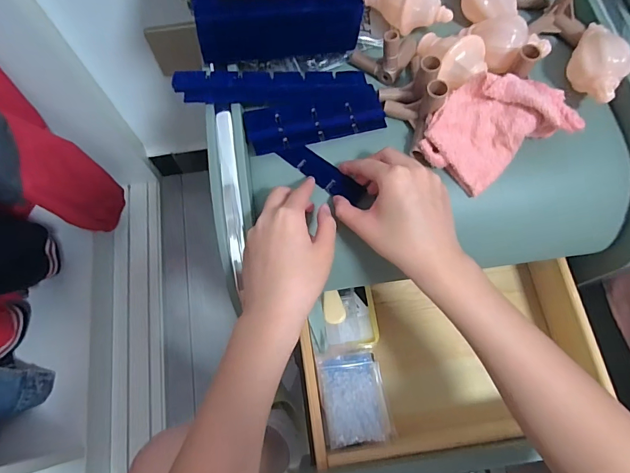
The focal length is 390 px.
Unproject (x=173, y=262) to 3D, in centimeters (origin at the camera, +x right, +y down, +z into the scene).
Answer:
(-30.1, 5.5, 83.4)

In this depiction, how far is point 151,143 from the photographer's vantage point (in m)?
0.81

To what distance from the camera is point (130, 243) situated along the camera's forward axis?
83.0 centimetres

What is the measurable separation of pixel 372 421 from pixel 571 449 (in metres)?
0.21

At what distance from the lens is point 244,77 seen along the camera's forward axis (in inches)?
14.97

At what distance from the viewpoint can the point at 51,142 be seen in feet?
2.00

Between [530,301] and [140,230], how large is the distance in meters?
0.74

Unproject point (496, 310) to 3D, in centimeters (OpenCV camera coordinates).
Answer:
(13.6, 5.6, 29.7)

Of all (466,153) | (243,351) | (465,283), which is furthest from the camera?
(466,153)

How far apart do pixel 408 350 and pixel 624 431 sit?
264mm

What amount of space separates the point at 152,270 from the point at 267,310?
0.62 meters

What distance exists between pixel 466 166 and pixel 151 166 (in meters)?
0.70

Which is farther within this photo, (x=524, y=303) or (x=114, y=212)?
(x=114, y=212)

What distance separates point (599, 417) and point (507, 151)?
0.23m

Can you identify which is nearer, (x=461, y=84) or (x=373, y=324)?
(x=461, y=84)

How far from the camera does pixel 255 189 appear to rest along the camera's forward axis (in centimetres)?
38.5

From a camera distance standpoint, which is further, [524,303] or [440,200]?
[524,303]

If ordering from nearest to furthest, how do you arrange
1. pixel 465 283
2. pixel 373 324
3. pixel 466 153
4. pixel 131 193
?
pixel 465 283 → pixel 466 153 → pixel 373 324 → pixel 131 193

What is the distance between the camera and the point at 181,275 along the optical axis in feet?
2.72

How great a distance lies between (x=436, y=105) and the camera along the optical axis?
0.37 metres

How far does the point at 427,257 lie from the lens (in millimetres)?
307

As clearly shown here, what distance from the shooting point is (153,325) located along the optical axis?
0.78 m

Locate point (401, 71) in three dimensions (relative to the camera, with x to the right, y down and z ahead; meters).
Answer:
(0.089, -0.170, 0.413)
